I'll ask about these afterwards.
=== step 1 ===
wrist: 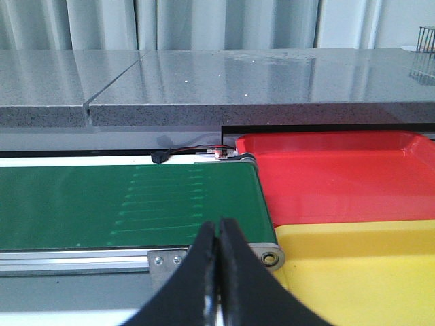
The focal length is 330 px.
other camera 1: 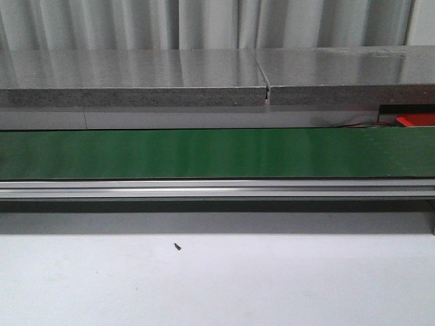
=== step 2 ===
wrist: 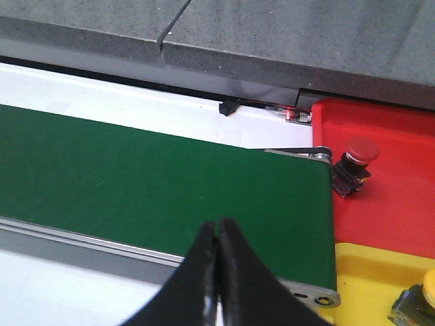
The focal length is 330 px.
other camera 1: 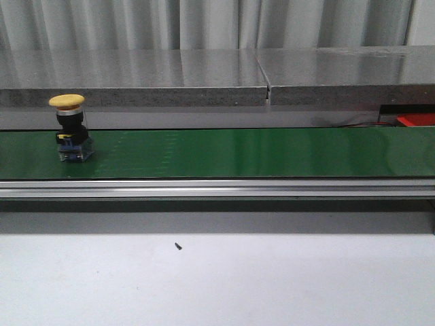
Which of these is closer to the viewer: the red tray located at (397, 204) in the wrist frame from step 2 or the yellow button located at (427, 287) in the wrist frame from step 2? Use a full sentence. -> Checking the red tray located at (397, 204) in the wrist frame from step 2 against the yellow button located at (427, 287) in the wrist frame from step 2, the one with less depth is the yellow button.
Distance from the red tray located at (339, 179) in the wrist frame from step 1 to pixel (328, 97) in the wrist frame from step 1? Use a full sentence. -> As the crow flies, pixel (328, 97) in the wrist frame from step 1 to the red tray located at (339, 179) in the wrist frame from step 1 is 5.9 in.
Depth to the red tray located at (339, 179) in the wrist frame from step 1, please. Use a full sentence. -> In camera coordinates, the red tray located at (339, 179) in the wrist frame from step 1 has a depth of 20.0 in.
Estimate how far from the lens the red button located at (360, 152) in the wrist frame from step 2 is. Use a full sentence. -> The estimated depth of the red button located at (360, 152) in the wrist frame from step 2 from the camera is 15.3 in.
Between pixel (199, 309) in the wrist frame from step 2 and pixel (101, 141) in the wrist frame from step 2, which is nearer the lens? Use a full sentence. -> Looking at pixel (101, 141) in the wrist frame from step 2 and pixel (199, 309) in the wrist frame from step 2, the camera sits closer to pixel (199, 309) in the wrist frame from step 2.
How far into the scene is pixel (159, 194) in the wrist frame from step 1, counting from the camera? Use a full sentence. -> The distance from the camera to pixel (159, 194) in the wrist frame from step 1 is 14.0 in.
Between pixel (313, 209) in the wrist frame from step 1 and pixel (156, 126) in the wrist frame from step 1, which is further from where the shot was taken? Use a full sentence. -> When pixel (156, 126) in the wrist frame from step 1 and pixel (313, 209) in the wrist frame from step 1 are compared by camera distance, the farther is pixel (156, 126) in the wrist frame from step 1.
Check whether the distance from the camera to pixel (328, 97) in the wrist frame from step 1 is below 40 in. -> yes
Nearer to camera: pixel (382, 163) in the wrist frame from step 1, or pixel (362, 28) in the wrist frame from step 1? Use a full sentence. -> Looking at pixel (382, 163) in the wrist frame from step 1 and pixel (362, 28) in the wrist frame from step 1, the camera sits closer to pixel (382, 163) in the wrist frame from step 1.
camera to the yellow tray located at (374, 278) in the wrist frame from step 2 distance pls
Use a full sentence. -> Looking through the camera, the yellow tray located at (374, 278) in the wrist frame from step 2 is about 14.1 in away.
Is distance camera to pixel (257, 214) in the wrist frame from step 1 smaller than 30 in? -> yes
